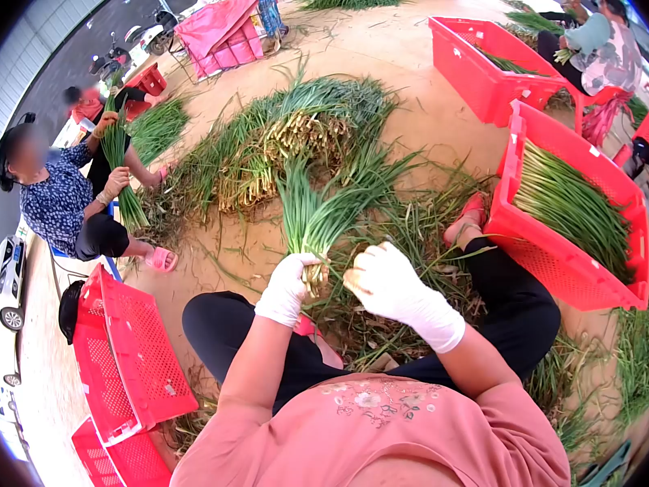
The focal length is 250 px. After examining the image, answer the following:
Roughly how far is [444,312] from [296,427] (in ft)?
0.756

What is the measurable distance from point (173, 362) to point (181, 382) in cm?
8.2

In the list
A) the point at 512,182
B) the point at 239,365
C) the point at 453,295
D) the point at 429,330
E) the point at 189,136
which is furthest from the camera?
the point at 189,136

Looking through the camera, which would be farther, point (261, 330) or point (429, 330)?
point (261, 330)

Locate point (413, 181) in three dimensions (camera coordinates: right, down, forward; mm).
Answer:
(312, -217, 815)

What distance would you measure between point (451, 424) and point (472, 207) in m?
0.643

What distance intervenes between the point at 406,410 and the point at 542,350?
0.331m

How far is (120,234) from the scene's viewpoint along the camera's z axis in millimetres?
702

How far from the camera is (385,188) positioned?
80.5 cm

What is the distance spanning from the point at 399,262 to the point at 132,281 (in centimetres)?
123.2

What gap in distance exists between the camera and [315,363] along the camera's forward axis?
1.789 ft

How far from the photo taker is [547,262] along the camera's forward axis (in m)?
0.459

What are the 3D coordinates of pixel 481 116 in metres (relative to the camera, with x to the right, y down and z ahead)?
(0.669, -0.542, 0.809)

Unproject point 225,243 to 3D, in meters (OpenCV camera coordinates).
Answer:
(-0.375, 0.001, 0.896)

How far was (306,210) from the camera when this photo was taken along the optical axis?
0.533m

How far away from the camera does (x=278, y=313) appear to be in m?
0.364

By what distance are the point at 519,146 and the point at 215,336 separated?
0.822m

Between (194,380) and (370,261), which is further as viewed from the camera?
(194,380)

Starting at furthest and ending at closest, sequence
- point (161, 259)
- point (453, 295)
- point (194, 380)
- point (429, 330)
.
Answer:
point (161, 259) → point (194, 380) → point (453, 295) → point (429, 330)

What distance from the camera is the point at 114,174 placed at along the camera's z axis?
2.224 feet

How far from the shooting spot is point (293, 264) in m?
0.405

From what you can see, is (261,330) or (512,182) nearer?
(261,330)

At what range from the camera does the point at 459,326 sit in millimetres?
282
